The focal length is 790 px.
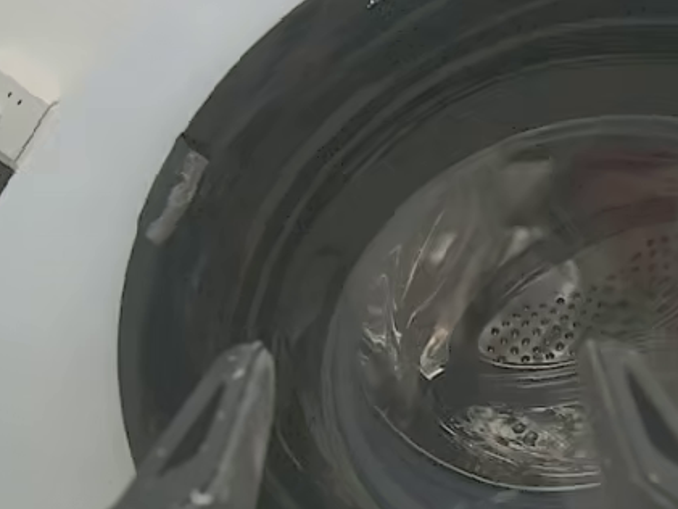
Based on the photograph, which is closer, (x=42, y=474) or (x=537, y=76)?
(x=537, y=76)

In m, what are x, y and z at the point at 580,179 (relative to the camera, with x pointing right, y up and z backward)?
(0.124, 0.039, -0.399)

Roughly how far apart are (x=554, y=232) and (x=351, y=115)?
0.451ft

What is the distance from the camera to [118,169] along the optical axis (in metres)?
0.407

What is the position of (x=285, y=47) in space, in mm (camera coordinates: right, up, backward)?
(-22, 90, -358)

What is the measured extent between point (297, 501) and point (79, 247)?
0.179 meters

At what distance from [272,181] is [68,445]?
0.739ft

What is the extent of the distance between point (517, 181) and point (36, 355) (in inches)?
11.04

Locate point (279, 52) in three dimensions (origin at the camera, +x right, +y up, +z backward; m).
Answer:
(-0.025, 0.088, -0.359)

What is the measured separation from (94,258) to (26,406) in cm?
11.1

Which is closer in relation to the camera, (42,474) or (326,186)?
(326,186)

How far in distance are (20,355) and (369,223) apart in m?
0.216

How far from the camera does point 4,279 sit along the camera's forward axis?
44.1cm

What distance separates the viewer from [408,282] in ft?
1.395

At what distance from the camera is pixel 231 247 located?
0.379 metres

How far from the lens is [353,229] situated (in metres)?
0.389

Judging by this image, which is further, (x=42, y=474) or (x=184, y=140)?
(x=42, y=474)

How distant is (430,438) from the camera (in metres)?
0.481

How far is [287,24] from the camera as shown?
358 mm

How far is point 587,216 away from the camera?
0.416 meters

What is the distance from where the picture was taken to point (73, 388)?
46.4 cm
